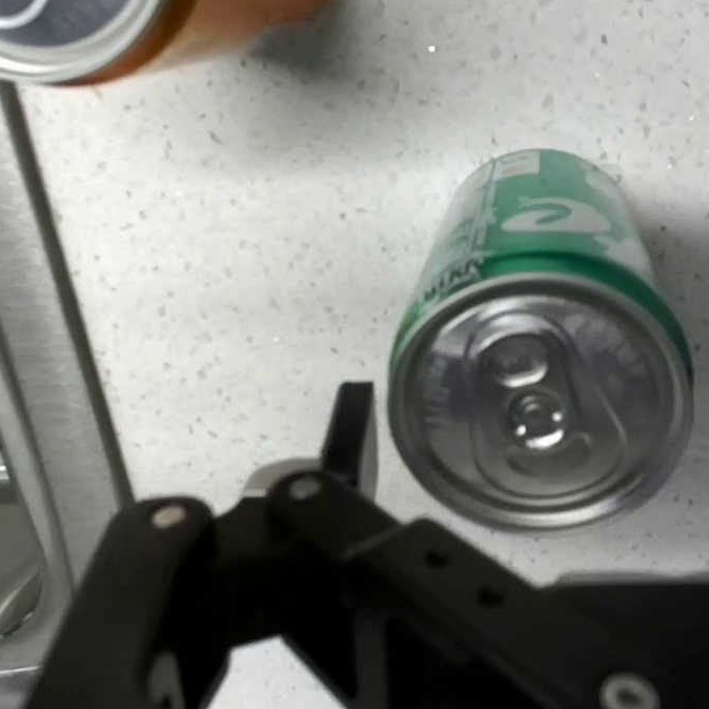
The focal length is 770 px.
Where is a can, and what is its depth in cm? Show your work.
Position in the image: (541, 363)
Opposite edges: (390, 408), (661, 291)
Apparent span = √((661 - 390)² + (408 - 291)²) = 295 px
True span ≈ 5.3 cm
Distance = focal length · true span / apparent span = 770 · 5.3 / 295 = 13.8 cm
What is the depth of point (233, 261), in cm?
24.5
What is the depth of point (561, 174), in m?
0.186
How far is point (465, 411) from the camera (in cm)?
14.0
